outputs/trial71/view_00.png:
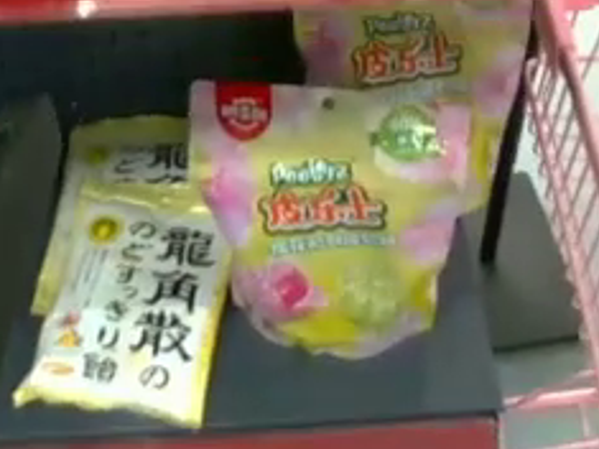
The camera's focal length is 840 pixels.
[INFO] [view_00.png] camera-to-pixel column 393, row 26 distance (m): 0.591
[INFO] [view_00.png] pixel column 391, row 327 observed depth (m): 0.592
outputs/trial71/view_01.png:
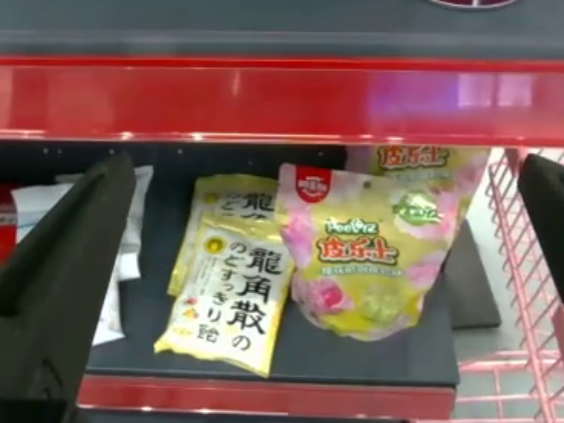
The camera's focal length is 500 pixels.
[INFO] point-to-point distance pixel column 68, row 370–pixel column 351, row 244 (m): 0.423
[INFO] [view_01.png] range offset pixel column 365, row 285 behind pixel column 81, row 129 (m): 0.282
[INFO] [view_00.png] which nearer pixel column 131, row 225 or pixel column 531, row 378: pixel column 131, row 225
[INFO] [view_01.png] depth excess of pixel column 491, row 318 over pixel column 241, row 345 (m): 0.559
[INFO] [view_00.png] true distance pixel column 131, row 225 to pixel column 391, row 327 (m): 0.214
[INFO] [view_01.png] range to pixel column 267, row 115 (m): 0.234
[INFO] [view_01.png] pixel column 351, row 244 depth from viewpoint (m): 0.498
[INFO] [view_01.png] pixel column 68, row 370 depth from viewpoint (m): 0.088
